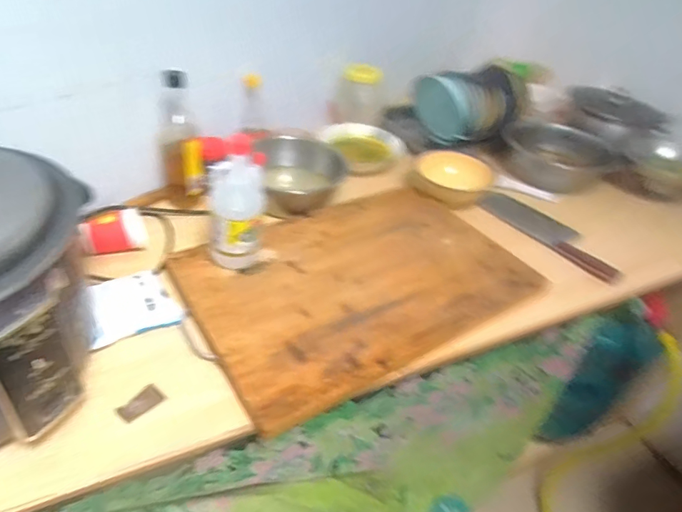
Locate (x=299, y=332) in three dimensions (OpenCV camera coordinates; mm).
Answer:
(-62, 111, 683)

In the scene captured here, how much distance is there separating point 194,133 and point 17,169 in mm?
396

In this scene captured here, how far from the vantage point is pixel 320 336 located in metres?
0.680

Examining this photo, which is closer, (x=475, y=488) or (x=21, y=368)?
(x=21, y=368)

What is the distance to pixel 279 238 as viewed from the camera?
83.5cm

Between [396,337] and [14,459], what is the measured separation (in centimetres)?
49.8

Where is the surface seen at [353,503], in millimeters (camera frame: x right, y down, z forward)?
(19, 429, 827)

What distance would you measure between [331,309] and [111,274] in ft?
1.247

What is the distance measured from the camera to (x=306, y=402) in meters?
0.591

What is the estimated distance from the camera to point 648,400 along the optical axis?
4.927 ft

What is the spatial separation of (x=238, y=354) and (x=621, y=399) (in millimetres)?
1405

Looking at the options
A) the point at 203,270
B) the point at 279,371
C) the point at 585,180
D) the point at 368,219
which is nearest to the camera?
the point at 279,371

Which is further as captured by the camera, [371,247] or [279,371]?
[371,247]

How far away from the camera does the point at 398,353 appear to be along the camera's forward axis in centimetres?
67.4

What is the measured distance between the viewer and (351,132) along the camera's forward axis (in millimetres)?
1139

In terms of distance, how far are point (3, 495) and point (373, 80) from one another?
1143 mm

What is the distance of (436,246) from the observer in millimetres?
884

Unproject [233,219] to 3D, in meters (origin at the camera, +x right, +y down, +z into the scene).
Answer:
(-0.166, -0.056, 0.704)

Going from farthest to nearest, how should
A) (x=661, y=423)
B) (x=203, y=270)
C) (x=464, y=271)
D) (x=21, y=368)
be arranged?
(x=661, y=423) → (x=464, y=271) → (x=203, y=270) → (x=21, y=368)

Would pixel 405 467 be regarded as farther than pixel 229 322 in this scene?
Yes

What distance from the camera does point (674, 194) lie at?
1.118 m

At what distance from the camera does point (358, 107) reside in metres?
1.250

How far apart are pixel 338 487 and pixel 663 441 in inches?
48.32
